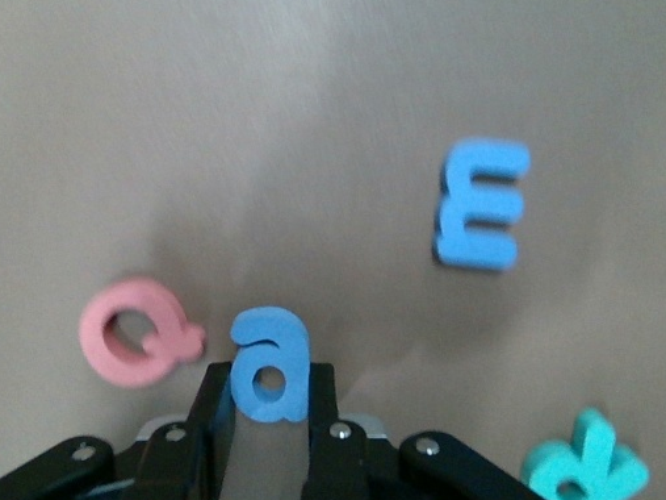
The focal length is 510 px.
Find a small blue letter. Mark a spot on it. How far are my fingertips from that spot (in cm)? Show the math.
Where the fingertips would meet: at (270, 388), depth ≈ 16.4 cm
Small blue letter: at (463, 246), depth ≈ 15.2 cm
Forward = object depth − fingertip depth = 15.2 − 16.4 = -1.2 cm
Right of the fingertips ≈ 5.9 cm
Down from the fingertips ≈ -4.7 cm
Distance = √(forward² + right² + down²) = √((-1.2)² + 5.9² + (-4.7)²) = 7.6 cm
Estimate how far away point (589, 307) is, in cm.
15.9
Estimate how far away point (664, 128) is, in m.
0.15
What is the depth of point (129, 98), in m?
0.16
